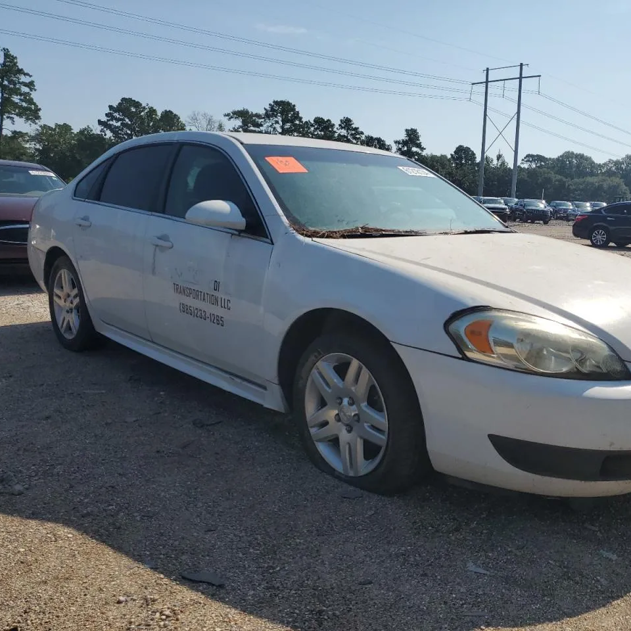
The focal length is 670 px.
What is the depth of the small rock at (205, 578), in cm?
227.5
